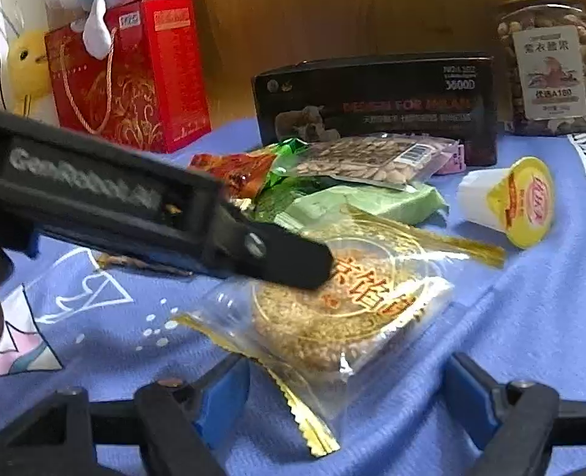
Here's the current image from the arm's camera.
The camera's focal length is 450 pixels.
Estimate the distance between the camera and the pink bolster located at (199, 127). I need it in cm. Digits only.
pink bolster not visible
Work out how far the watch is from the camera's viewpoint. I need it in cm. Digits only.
not in view
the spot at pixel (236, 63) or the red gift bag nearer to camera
red gift bag
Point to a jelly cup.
(515, 205)
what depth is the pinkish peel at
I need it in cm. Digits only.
not in the image
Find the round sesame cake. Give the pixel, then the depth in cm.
(339, 312), 14.5 cm
